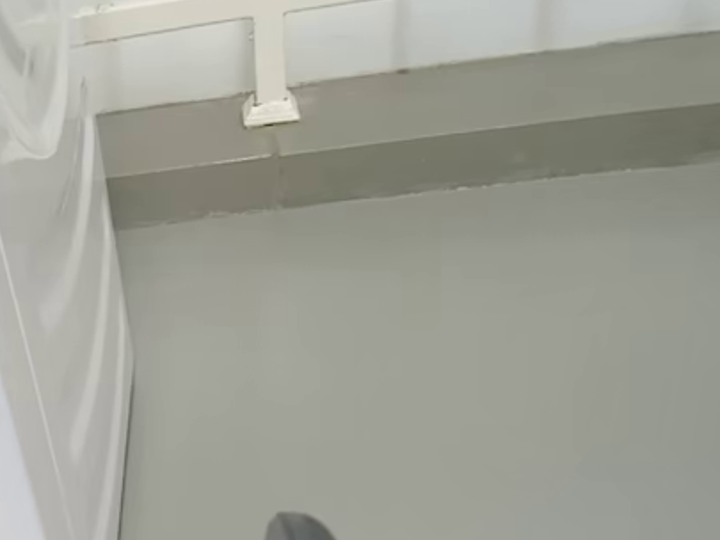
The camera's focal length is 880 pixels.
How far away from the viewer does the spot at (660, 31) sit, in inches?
approximately 58.0in
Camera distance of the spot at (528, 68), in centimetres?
approximately 140.1cm
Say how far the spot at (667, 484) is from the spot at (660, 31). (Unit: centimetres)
approximately 88.7cm
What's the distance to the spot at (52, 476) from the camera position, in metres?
approximately 0.460m
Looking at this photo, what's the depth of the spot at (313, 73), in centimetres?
approximately 141.2cm
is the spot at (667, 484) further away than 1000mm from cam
no
